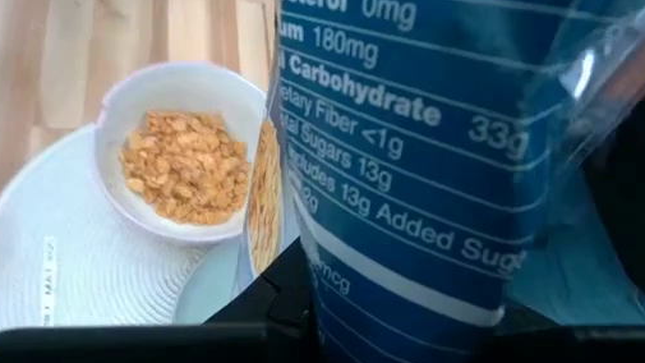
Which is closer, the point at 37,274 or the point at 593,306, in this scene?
the point at 37,274

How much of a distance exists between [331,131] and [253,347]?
32mm

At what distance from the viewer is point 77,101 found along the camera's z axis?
17.77 inches

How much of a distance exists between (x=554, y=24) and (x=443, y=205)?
2.3 cm

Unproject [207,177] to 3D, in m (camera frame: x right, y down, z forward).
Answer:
(-0.120, -0.005, 0.429)

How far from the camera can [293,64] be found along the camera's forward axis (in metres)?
0.061

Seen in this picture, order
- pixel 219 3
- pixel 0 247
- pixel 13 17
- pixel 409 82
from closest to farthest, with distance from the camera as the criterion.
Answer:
pixel 409 82
pixel 0 247
pixel 13 17
pixel 219 3

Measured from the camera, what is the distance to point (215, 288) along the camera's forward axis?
41.9 cm

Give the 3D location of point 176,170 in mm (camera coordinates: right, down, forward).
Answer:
(-148, -11, 417)

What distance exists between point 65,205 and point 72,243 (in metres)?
0.040

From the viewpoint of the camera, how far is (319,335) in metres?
0.070

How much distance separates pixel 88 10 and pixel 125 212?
0.305 metres

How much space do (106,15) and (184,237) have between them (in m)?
0.322

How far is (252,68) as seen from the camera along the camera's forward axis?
22.33 inches

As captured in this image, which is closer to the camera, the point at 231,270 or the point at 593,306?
the point at 231,270

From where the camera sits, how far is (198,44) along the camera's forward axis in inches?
21.55

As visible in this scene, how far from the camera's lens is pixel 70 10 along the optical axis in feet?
1.608

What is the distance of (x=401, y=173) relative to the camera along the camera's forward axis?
53 mm

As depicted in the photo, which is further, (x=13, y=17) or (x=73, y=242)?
(x=13, y=17)

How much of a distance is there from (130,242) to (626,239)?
1.866 ft

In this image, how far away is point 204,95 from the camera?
439 millimetres

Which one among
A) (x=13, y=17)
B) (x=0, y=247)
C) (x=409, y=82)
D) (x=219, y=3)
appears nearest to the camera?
(x=409, y=82)

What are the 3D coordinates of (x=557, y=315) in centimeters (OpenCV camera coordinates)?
(30.0, 17.1, 53.5)
